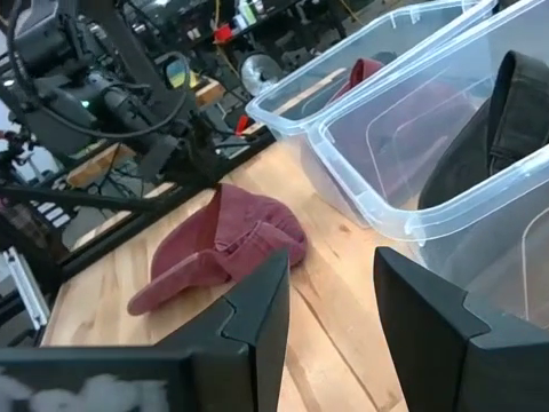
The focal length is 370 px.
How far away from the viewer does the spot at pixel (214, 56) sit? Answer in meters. 4.413
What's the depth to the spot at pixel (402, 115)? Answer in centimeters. 32.2
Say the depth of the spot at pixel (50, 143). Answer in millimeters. 398
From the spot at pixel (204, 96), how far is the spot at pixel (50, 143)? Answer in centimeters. 136.1
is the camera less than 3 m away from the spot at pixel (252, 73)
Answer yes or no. no
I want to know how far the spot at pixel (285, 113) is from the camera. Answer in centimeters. 48.4
